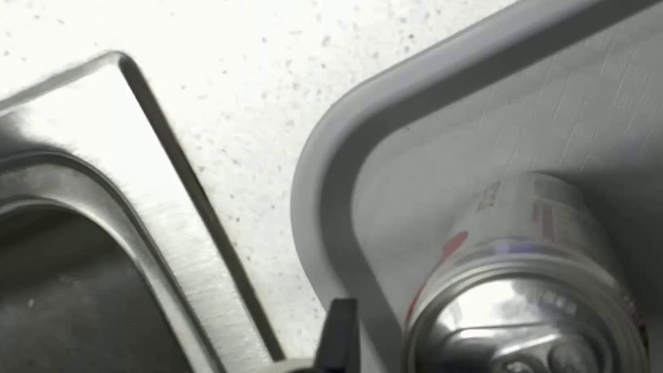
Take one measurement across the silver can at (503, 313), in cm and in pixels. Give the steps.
Physical size ≈ 4.9 cm
Opposite edges: (406, 319), (634, 305)
Apparent size = √((634 - 406)² + (319 - 305)²) = 228 px
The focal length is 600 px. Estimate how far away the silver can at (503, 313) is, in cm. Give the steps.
Depth = focal length · physical size / apparent size = 600 · 4.9 / 228 = 12.9 cm
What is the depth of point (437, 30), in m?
0.21
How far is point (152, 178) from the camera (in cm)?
24.4
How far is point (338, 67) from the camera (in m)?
0.22
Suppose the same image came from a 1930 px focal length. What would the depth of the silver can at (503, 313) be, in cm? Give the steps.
Depth = focal length · physical size / apparent size = 1930 · 4.9 / 228 = 41.5 cm
